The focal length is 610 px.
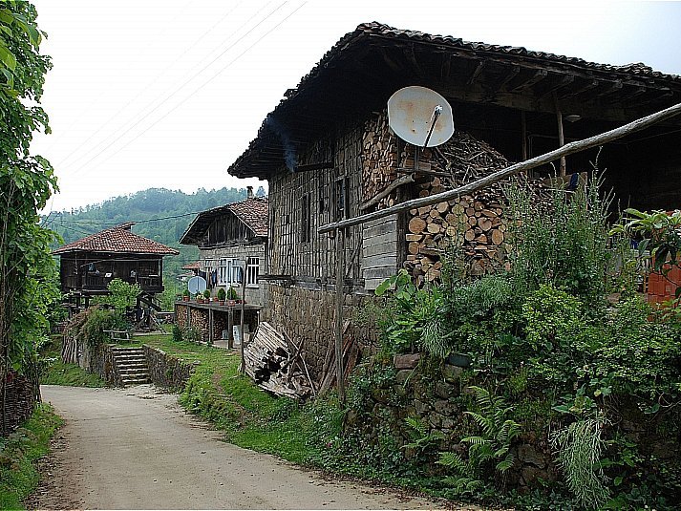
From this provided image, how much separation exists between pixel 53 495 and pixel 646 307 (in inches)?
237

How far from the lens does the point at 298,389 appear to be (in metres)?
11.2

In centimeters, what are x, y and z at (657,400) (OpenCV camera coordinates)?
(239, 109, 462)

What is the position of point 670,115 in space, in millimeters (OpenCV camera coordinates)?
(2685, -1141, 4988)

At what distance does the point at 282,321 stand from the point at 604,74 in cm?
853

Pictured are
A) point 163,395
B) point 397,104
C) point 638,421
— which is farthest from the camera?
point 163,395

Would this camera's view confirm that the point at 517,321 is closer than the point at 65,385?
Yes

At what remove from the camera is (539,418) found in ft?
16.9

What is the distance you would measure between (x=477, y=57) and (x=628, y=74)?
2399 millimetres

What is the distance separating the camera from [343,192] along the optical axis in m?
10.9

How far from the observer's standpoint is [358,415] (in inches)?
290

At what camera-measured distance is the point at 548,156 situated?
18.9 feet

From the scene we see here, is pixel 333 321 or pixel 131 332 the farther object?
pixel 131 332

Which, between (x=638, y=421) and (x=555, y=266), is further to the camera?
(x=555, y=266)

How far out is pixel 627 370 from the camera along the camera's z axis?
4.70 m

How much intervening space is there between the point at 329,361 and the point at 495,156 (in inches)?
166

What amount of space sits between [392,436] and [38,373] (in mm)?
7387

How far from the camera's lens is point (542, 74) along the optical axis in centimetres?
824

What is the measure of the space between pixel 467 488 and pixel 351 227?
591 cm

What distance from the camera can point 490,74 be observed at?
8.57m

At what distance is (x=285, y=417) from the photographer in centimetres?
1055

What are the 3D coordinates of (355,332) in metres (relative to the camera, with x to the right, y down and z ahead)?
(0.24, 1.21, 9.47)

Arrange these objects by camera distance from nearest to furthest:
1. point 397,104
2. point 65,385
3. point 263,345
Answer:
1. point 397,104
2. point 263,345
3. point 65,385
